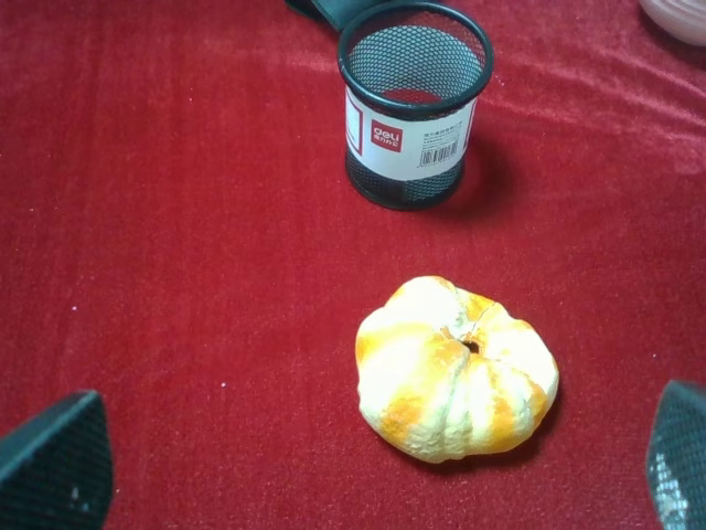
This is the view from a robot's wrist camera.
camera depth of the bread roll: 340 mm
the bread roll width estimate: 106 mm
